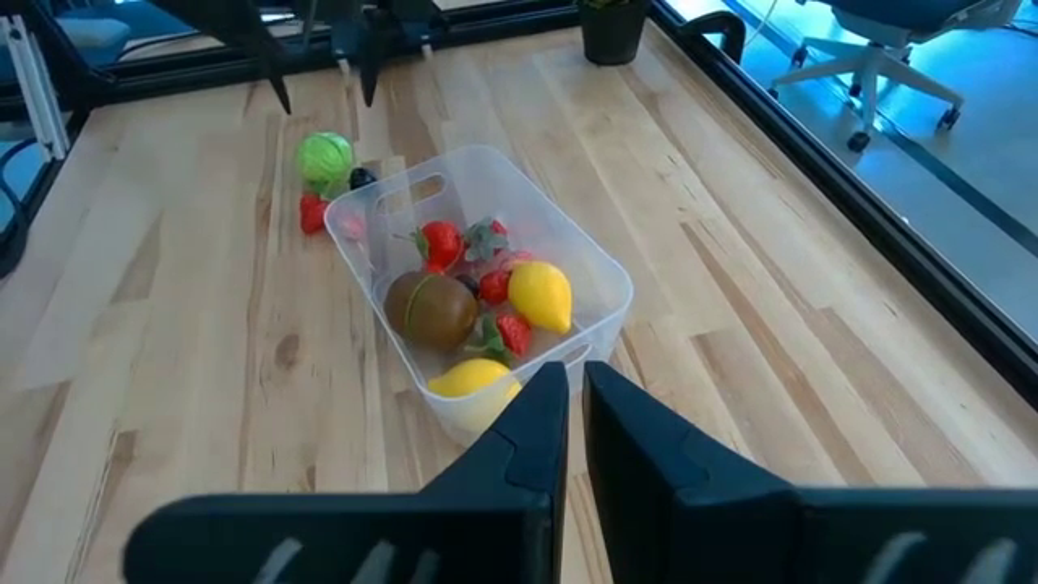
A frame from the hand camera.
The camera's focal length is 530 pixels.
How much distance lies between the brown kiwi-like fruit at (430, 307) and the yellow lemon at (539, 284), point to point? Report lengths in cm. approx 7.7 cm
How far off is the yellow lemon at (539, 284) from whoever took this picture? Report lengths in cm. Depth: 33.1 cm.
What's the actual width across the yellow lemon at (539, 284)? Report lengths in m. 0.039 m
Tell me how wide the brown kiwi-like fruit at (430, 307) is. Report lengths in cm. 6.7 cm, roughly.
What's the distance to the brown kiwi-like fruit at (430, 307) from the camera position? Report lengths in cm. Around 35.4 cm.
